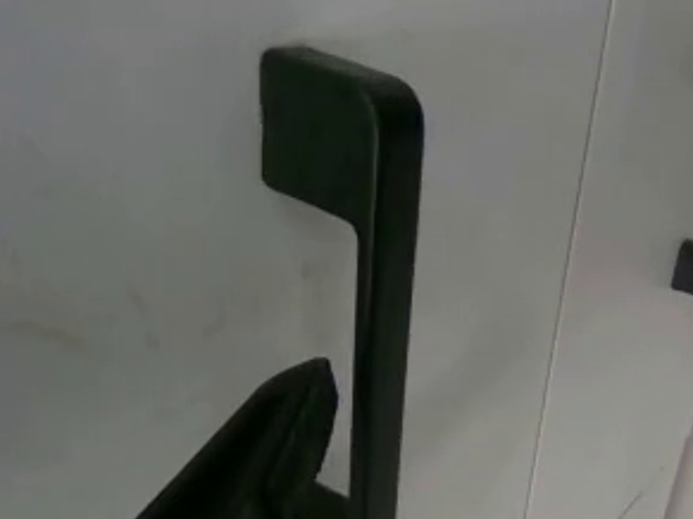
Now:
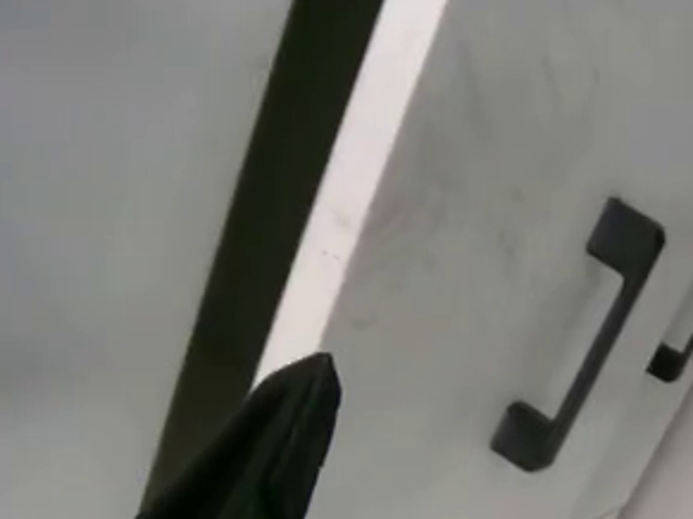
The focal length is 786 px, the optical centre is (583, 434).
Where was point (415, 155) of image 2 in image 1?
out of view
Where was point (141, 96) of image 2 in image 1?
out of view
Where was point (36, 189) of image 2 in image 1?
out of view
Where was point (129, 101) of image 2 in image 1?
out of view
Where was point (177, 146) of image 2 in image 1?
out of view
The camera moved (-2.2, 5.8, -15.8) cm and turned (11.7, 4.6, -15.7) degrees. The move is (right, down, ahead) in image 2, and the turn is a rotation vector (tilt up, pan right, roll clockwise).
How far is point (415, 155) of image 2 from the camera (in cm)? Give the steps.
In image 1: out of view, so can't triangulate
Depth by eye ~ 20.6 cm
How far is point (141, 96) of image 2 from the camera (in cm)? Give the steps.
In image 1: out of view, so can't triangulate
Depth by eye ~ 15.0 cm
